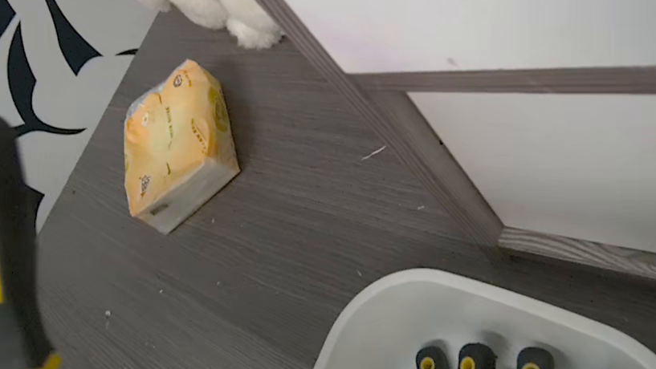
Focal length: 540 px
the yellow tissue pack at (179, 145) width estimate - 11.4 cm
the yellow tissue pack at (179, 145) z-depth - 46.5 cm
